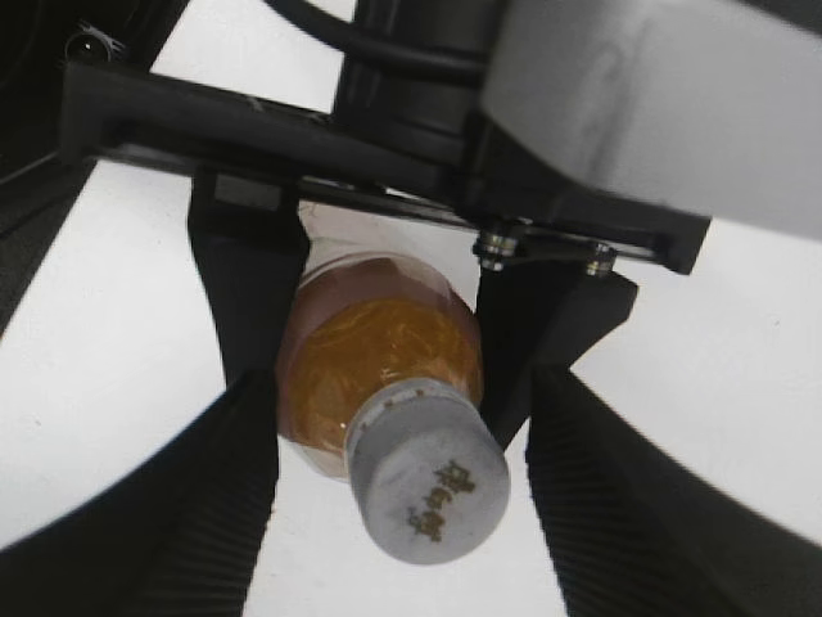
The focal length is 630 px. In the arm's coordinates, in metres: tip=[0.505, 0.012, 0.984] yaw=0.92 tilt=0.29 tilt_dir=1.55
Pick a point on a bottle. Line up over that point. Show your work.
Bottle: pixel (380, 359)
Where the gripper would land: (408, 417)
Gap right in the image ≈ 0.000 m
Gap up in the image ≈ 0.004 m
Image right, in the arm's axes = (cos(yaw), sin(yaw)) = (cos(0.92), sin(0.92)) = (0.606, 0.796)
Image up, in the arm's axes = (-sin(yaw), cos(yaw)) = (-0.796, 0.606)
Move = gap right × image right + gap up × image up = 0.000 × (0.606, 0.796) + 0.004 × (-0.796, 0.606) = (-0.003, 0.002) m
New position = tip + move = (0.505, 0.012) + (-0.003, 0.002) = (0.502, 0.014) m
Length of the move = √((-0.003)² + 0.002²) = 0.004 m
Lined up to begin with (within 0.02 m)? 0.004 < 0.02, so yes
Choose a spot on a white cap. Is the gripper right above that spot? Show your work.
White cap: pixel (427, 463)
Where the gripper would land: (408, 417)
Gap right in the image ≈ 0.000 m
Gap up in the image ≈ -0.004 m
Image right, in the arm's axes = (cos(yaw), sin(yaw)) = (cos(0.92), sin(0.92)) = (0.606, 0.796)
Image up, in the arm's axes = (-sin(yaw), cos(yaw)) = (-0.796, 0.606)
Move = gap right × image right + gap up × image up = 0.000 × (0.606, 0.796) + (-0.004) × (-0.796, 0.606) = (0.003, -0.002) m
New position = tip + move = (0.505, 0.012) + (0.003, -0.002) = (0.508, 0.010) m
Length of the move = √(0.003² + (-0.002)²) = 0.004 m
Lined up (within 0.02 m)? 0.004 < 0.02, so yes
